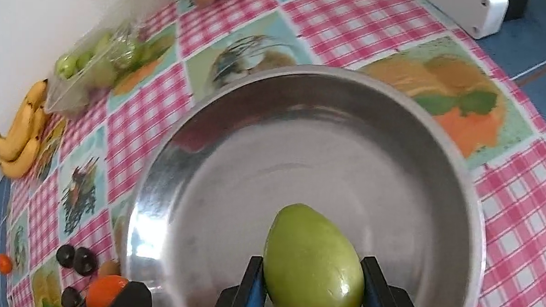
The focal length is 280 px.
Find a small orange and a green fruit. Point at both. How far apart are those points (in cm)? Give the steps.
Small orange: at (104, 290), depth ≈ 11.5 cm
Green fruit: at (312, 273), depth ≈ 9.7 cm
Gap across the image ≈ 11.5 cm
Depth gap = 11.5 - 9.7 = 1.8 cm
Distance = sqrt(gap across the image^2 + depth gap^2) = sqrt(11.5^2 + 1.8^2) = 11.6 cm
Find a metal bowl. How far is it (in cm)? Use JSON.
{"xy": [333, 140], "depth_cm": 18.9}
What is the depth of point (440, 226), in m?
0.148
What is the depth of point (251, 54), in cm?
23.9
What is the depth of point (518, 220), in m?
0.144
